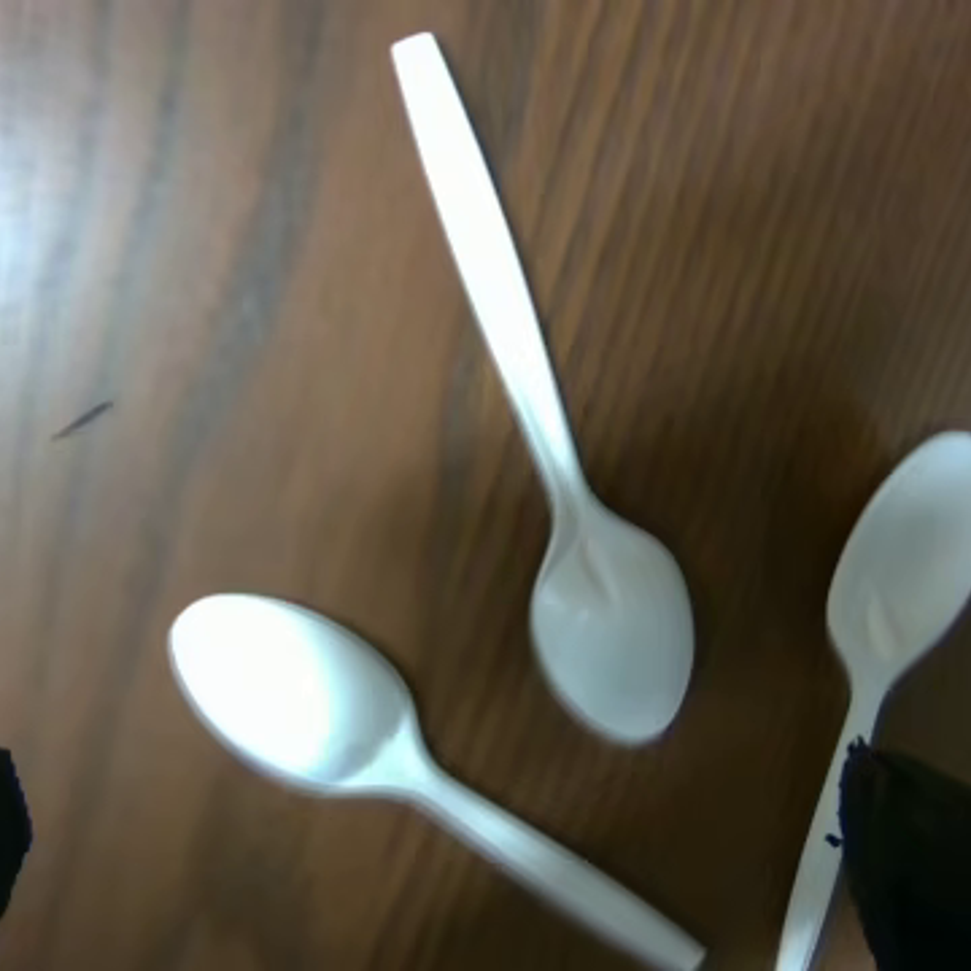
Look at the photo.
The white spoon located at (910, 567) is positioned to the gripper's right.
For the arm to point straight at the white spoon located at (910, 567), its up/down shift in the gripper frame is 40 millimetres down.
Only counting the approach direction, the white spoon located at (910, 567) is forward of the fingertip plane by 113 millimetres.
